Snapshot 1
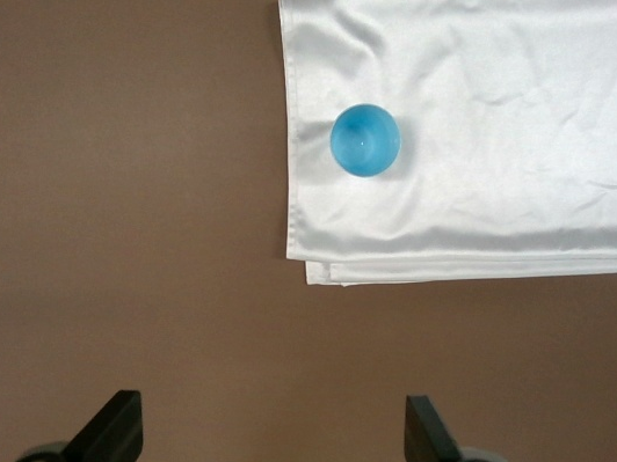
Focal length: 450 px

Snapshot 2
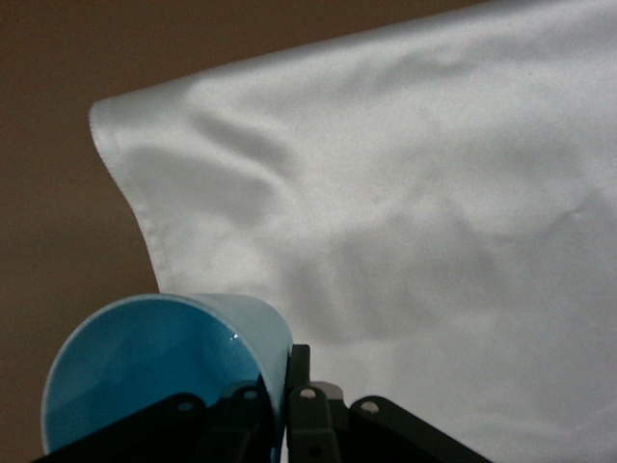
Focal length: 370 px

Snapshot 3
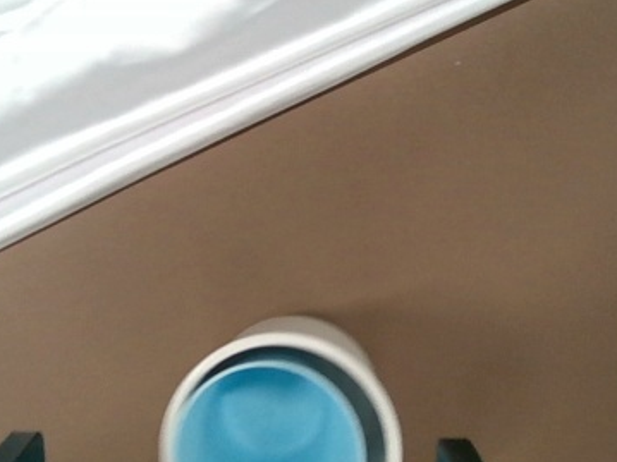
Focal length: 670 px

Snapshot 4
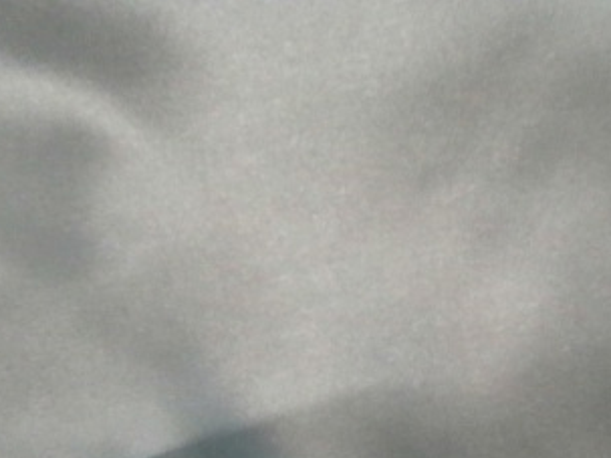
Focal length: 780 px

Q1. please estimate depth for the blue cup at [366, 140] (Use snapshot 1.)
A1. 469 millimetres

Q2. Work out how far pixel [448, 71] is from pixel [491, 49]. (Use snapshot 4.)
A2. 10 millimetres

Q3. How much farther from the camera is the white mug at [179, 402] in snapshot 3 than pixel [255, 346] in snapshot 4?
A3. 84 millimetres

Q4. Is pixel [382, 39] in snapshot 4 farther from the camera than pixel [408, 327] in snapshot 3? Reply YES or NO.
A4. NO

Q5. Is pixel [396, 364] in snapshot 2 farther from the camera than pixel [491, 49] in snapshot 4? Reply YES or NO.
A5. YES

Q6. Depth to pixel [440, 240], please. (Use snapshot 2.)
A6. 247 millimetres

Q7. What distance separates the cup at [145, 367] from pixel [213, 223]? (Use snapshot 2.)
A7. 108 millimetres

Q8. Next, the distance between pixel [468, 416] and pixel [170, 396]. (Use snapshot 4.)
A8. 71 millimetres

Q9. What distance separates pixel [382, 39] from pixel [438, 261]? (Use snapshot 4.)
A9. 50 millimetres

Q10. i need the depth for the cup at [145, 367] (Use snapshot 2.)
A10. 170 millimetres

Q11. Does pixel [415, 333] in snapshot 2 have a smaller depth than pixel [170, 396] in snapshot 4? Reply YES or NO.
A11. NO

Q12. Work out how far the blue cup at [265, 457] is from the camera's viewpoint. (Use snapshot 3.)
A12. 308 millimetres

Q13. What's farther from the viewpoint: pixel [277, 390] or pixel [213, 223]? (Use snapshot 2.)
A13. pixel [213, 223]

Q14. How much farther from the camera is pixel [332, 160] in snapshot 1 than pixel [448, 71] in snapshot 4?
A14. 388 millimetres

